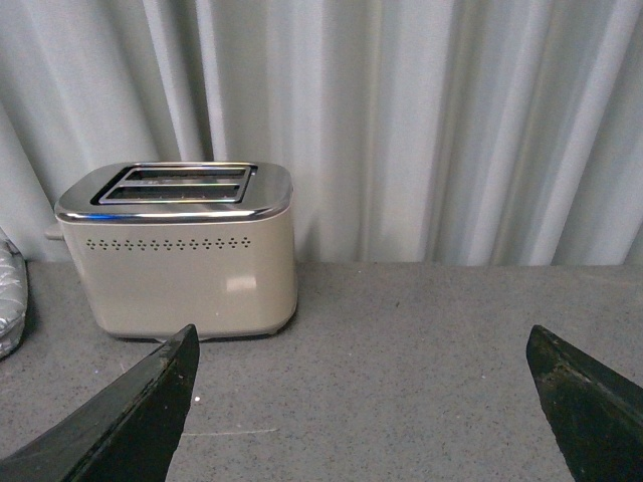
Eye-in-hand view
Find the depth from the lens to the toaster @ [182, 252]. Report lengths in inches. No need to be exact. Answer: The toaster @ [182, 252] sits about 16in away.
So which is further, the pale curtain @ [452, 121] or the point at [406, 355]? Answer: The pale curtain @ [452, 121], by depth.
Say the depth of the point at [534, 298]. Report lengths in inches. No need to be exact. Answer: Approximately 23in.
